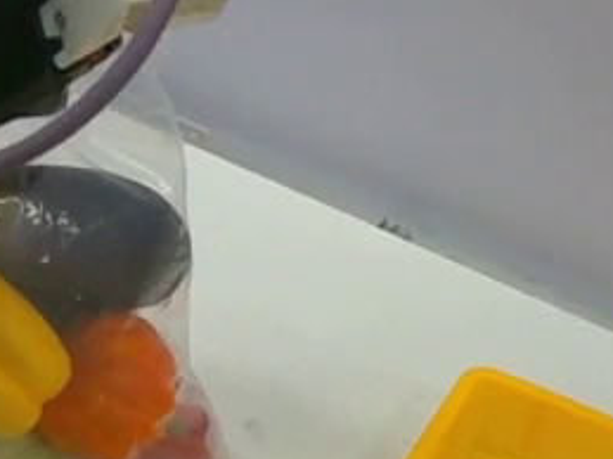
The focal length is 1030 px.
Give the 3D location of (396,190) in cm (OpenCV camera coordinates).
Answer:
(7.8, -3.2, 90.6)

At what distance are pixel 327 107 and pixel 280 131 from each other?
0.06m

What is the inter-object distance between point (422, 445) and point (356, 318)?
0.20 m

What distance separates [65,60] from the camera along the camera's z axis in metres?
0.39

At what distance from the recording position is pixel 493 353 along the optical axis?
0.75 meters

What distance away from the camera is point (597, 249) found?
0.81 metres

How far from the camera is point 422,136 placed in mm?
865

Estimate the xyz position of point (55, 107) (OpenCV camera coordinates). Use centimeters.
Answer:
(-10.2, -4.9, 42.3)

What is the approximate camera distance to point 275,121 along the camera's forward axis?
95.5 cm

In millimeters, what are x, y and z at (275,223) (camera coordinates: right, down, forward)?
(-26, -3, 872)

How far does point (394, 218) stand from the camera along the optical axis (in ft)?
3.02

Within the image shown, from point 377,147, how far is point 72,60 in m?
0.53

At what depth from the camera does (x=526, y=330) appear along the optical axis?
78.2 cm

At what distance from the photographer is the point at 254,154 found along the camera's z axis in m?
0.97

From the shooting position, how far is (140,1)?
1.191 ft
